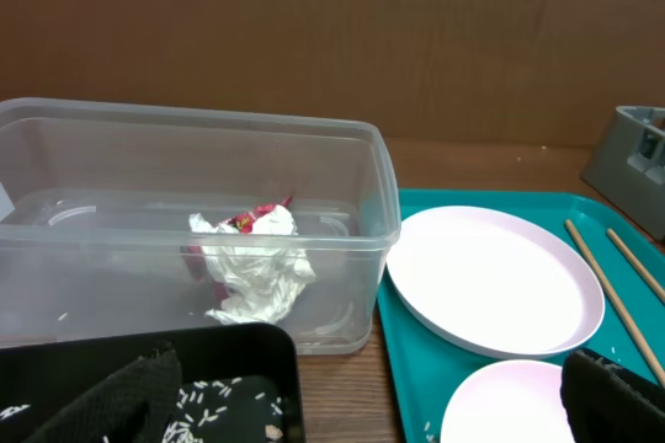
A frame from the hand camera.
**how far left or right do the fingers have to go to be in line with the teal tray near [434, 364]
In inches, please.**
Right 1.7 inches

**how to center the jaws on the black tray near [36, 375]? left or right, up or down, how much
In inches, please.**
Left 7.5 inches; down 4.1 inches

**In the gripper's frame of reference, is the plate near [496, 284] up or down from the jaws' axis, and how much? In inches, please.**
Down 5.2 inches

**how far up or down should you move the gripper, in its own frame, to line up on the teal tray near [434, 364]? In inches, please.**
Down 5.7 inches

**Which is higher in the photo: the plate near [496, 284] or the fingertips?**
The plate near [496, 284]

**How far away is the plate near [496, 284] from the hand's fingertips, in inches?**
11.1 inches

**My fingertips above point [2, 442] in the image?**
Yes

